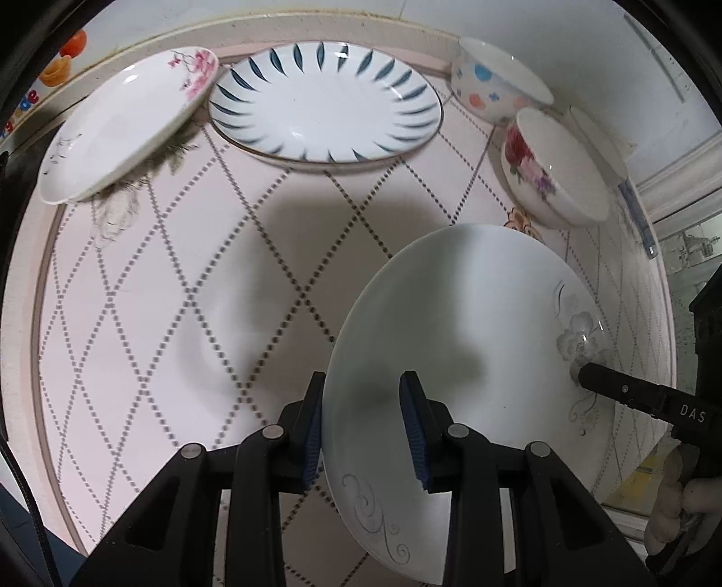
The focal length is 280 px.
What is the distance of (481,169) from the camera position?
197 mm

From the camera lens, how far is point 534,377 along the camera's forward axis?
15.2 centimetres

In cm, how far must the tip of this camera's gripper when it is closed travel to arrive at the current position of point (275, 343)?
5.0

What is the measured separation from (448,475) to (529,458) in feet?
0.077

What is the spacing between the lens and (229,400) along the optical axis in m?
0.131

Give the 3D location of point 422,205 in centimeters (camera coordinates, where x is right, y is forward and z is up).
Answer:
(4.0, 17.7, 6.8)

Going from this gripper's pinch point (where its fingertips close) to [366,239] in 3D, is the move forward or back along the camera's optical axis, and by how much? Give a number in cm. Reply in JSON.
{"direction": "forward", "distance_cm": 3.3}

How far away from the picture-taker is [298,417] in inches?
3.30

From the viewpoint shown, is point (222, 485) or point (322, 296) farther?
point (322, 296)

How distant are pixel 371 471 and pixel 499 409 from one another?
97 millimetres

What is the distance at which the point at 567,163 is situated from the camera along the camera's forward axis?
0.181 meters

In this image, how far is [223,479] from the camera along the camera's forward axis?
61mm

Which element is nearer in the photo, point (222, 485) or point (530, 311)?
point (222, 485)

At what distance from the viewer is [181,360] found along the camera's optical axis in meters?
0.129

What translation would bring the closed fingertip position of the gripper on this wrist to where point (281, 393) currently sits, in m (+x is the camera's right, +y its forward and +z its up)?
(-0.043, 0.007, -0.012)

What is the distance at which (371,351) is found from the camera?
0.113 m

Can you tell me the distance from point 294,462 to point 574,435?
183 mm

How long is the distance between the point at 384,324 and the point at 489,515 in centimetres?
8.5

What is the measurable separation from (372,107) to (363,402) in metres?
0.221

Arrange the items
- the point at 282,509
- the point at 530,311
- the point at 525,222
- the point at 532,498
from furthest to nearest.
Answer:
the point at 525,222, the point at 530,311, the point at 282,509, the point at 532,498

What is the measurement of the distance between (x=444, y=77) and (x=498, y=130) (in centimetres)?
9.1

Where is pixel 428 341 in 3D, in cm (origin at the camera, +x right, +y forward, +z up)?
(3.2, 13.4, -1.8)

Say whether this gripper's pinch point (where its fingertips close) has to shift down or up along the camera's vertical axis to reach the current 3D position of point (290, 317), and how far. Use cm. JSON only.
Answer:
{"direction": "up", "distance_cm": 2.9}

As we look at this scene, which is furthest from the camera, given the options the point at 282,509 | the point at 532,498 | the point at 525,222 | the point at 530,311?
the point at 525,222

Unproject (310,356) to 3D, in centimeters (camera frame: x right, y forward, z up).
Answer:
(-2.8, 14.4, -2.7)

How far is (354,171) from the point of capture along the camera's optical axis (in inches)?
6.79

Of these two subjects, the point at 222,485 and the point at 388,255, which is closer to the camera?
the point at 222,485
